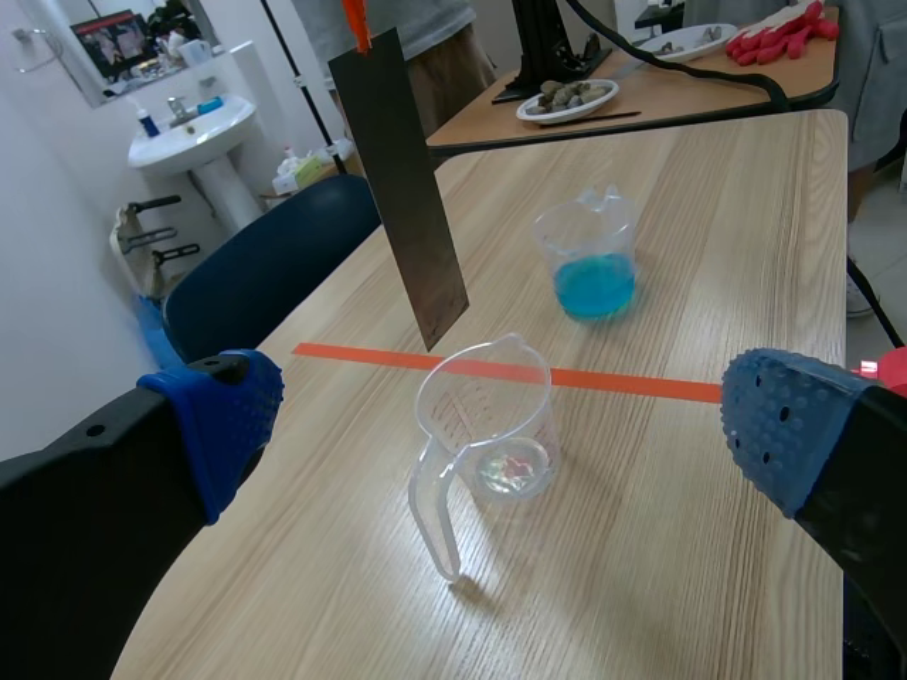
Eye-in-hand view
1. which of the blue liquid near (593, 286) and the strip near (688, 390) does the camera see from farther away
Between the blue liquid near (593, 286) and the strip near (688, 390), the greater distance from the camera belongs to the blue liquid.
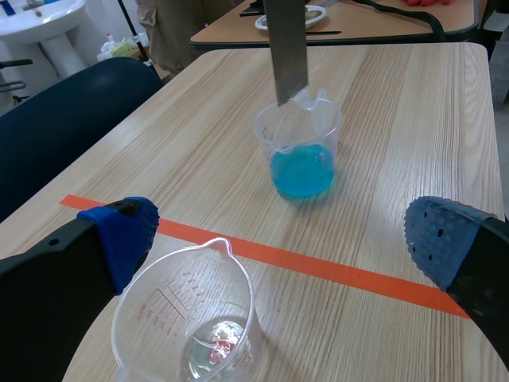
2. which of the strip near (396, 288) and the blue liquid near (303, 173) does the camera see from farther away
Between the strip near (396, 288) and the blue liquid near (303, 173), the greater distance from the camera belongs to the blue liquid.
